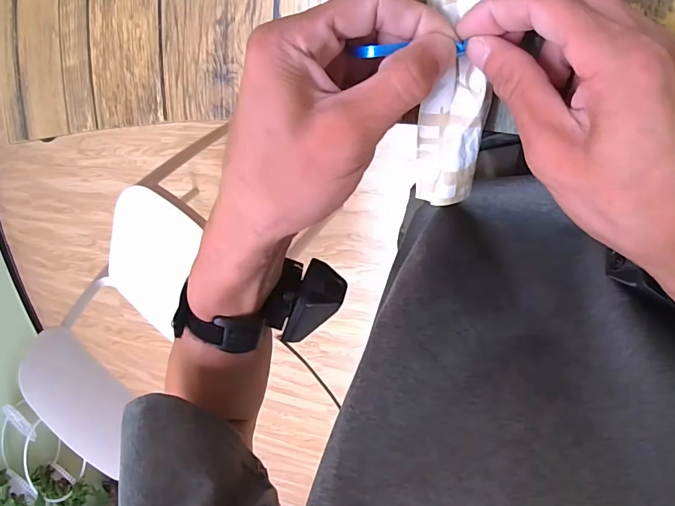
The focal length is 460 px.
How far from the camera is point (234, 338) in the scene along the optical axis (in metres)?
0.270

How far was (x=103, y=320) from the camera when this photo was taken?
2.478m

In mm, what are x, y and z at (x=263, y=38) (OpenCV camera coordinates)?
(-33, -81, 164)

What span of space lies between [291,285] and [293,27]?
0.159m

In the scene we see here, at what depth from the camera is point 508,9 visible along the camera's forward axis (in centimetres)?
14.6

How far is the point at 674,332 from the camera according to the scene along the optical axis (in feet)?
0.623

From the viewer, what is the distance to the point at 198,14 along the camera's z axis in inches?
9.55

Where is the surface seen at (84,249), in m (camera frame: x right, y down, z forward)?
(-1.258, -0.055, 2.010)

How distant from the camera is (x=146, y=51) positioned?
0.268m

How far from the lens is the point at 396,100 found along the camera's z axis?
165 millimetres

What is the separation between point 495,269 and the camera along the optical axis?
0.911ft

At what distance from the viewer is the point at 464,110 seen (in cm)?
19.6

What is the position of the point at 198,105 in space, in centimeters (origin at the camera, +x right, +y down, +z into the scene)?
(-9.1, -9.1, 27.0)
